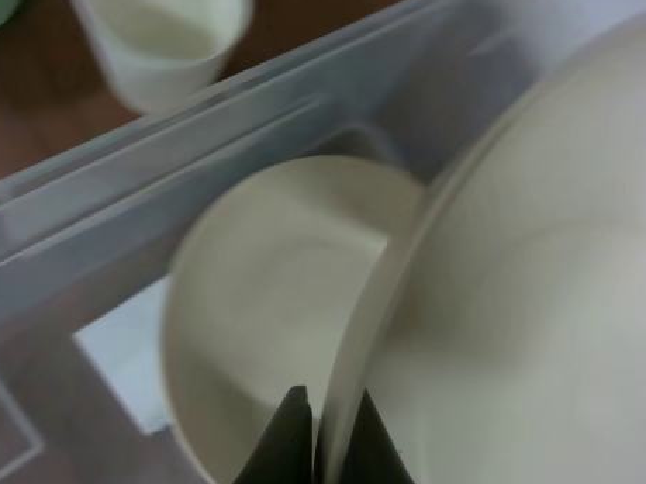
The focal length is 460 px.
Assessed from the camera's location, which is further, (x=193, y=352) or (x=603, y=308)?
(x=193, y=352)

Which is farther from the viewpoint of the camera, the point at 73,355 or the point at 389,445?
the point at 73,355

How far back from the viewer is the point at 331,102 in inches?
13.48

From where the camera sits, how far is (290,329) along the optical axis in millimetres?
276

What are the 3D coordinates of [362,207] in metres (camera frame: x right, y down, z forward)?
(0.024, -0.022, 0.286)

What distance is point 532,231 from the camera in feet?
0.438

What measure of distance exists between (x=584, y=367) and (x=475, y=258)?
5.4 cm

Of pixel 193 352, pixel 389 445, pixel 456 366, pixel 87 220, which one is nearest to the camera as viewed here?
pixel 389 445

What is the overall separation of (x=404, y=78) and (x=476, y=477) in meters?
0.316

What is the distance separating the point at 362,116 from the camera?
0.351 meters

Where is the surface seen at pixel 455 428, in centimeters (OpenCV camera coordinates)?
(3.7, 5.3, 12.9)

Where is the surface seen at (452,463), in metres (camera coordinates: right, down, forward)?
(0.036, 0.062, 0.128)

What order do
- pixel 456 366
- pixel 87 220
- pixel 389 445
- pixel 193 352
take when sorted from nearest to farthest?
pixel 389 445 → pixel 456 366 → pixel 193 352 → pixel 87 220

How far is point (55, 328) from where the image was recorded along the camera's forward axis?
0.821 feet

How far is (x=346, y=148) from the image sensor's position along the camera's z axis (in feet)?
1.110

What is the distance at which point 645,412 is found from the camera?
148mm

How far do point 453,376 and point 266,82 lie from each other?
260 mm

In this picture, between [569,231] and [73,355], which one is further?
[73,355]

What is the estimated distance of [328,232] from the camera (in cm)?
28.5

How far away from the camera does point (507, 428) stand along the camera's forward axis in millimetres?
135

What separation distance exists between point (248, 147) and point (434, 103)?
166 millimetres

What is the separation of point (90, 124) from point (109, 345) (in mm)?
134
